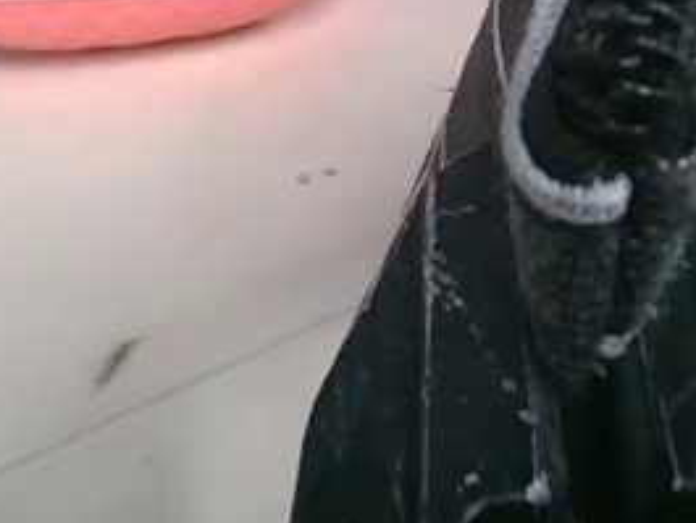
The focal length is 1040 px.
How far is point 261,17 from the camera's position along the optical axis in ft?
1.20

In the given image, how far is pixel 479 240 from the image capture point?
0.234 ft

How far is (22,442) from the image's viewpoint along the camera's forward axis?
0.23 metres

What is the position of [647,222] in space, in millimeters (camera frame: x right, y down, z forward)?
(17, -2, 58)

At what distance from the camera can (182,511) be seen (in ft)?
0.69

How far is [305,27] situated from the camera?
0.38 meters

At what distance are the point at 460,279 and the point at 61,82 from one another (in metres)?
0.32

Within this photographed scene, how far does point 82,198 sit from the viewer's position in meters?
0.30

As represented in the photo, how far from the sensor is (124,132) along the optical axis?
0.33 m

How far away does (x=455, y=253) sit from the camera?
7.1 cm

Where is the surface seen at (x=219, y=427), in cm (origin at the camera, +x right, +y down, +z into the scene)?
(-2.6, 3.3, 22.6)

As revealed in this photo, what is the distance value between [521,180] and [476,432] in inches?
0.58

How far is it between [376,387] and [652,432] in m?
0.02

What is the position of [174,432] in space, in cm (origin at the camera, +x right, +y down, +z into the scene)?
(-3.5, 3.4, 22.6)

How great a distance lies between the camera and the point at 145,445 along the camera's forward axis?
22.5 centimetres
